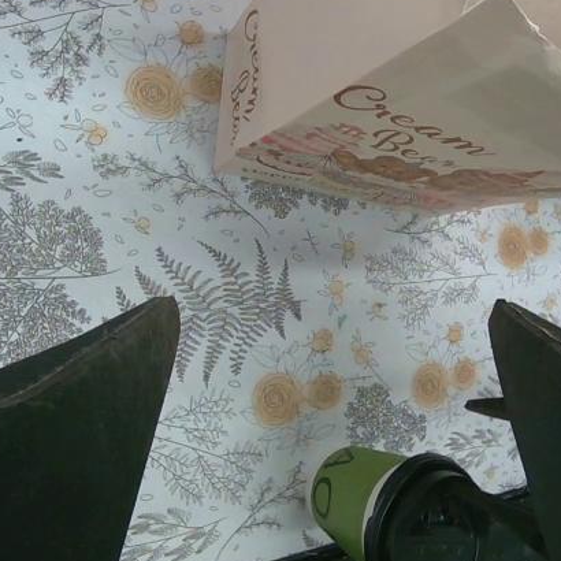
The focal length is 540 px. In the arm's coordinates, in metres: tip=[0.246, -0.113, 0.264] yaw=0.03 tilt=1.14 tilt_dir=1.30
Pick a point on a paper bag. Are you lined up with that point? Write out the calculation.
Paper bag: pixel (422, 60)
Spot straight below the gripper: (136, 326)
Offset right in the image: about 0.047 m
Offset up in the image: about 0.097 m
Image right, in the arm's axes = (cos(yaw), sin(yaw)) = (cos(0.03), sin(0.03)) = (1.000, 0.030)
Image up, in the arm's axes = (-sin(yaw), cos(yaw)) = (-0.030, 1.000)
Move = offset right * image right + offset up * image up = 0.047 * (1.000, 0.030) + 0.097 * (-0.030, 1.000) = (0.044, 0.098) m
New position = tip + move = (0.246, -0.113) + (0.044, 0.098) = (0.290, -0.015) m
Length of the move = sqrt(0.044^2 + 0.098^2) = 0.107 m
Lined up (within 0.02 m)? 0.107 >= 0.02, so no
